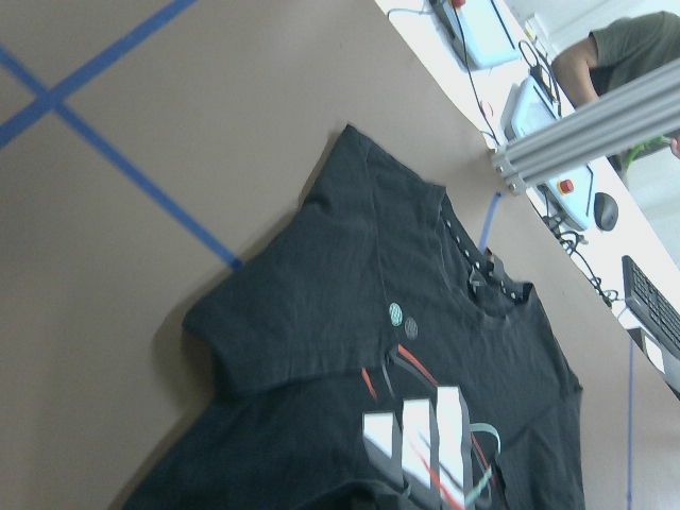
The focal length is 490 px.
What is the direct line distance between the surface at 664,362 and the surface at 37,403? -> 1.199 metres
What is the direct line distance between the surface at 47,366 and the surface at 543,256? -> 0.619 metres
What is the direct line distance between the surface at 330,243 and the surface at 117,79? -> 0.205 metres
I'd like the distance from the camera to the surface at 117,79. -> 0.345 metres
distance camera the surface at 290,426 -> 0.348 metres
